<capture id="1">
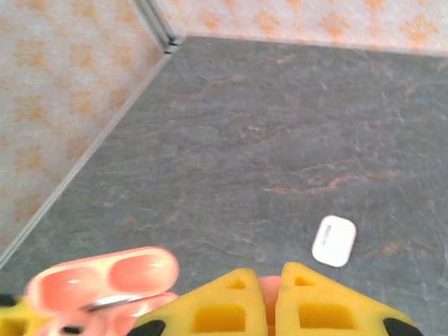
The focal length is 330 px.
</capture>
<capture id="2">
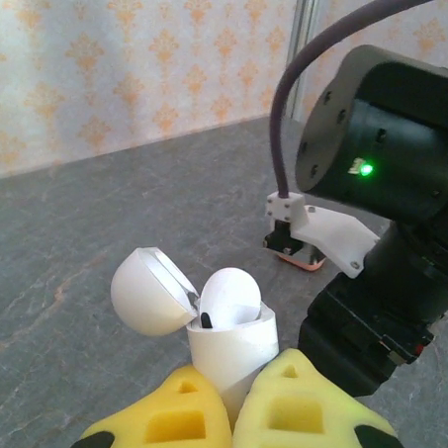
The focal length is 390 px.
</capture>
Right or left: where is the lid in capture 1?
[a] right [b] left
b
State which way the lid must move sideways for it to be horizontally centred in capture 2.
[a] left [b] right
b
